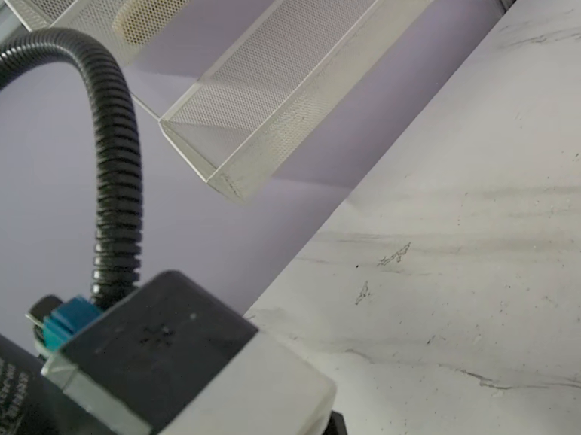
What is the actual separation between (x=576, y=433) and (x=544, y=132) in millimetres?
309

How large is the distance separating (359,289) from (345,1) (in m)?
0.337

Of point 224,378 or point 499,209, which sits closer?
point 224,378

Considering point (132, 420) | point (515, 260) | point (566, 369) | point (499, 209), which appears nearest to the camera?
point (132, 420)

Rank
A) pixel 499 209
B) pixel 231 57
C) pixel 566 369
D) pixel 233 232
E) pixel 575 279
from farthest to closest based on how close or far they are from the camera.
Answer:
pixel 233 232
pixel 231 57
pixel 499 209
pixel 575 279
pixel 566 369

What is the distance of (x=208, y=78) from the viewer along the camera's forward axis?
0.659m

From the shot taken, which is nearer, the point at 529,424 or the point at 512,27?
the point at 529,424

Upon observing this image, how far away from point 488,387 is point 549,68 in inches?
14.87

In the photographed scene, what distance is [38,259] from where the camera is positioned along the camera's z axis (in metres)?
0.699

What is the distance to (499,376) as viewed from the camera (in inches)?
14.96

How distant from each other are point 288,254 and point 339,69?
298 millimetres

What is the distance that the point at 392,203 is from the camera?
637 millimetres

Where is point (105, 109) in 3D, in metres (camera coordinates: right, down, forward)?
(-0.043, -0.025, 0.145)

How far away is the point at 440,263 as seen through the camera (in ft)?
1.667

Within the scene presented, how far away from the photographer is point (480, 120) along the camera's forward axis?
1.972 feet

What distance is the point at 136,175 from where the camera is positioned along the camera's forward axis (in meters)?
0.141

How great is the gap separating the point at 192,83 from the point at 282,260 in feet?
0.844

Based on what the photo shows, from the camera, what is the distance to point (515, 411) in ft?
1.160

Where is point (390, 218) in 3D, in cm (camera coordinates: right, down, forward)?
(12.5, 0.1, 62.1)

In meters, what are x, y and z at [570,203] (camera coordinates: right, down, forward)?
(0.258, -0.013, 0.424)

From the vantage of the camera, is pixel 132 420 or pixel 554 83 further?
pixel 554 83

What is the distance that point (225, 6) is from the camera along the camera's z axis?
2.138ft

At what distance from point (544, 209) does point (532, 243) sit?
3.7 cm
